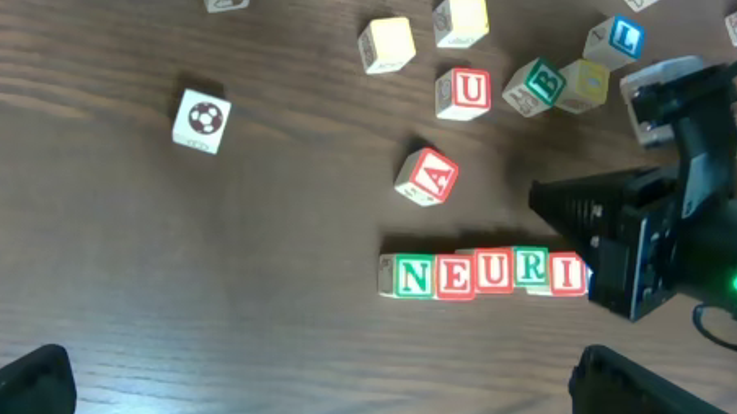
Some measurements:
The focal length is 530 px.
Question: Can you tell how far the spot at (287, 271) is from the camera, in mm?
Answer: Roughly 366 millimeters from the viewpoint.

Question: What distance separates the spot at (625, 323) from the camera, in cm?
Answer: Roughly 45.4 centimeters from the viewpoint.

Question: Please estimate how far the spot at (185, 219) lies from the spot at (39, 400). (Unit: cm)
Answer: About 27.2 centimeters apart.

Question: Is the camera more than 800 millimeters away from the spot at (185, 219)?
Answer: nope

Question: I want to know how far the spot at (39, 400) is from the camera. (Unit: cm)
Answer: It's 8.4 centimeters away.

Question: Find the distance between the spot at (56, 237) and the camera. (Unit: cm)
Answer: Maybe 31.8 centimeters.

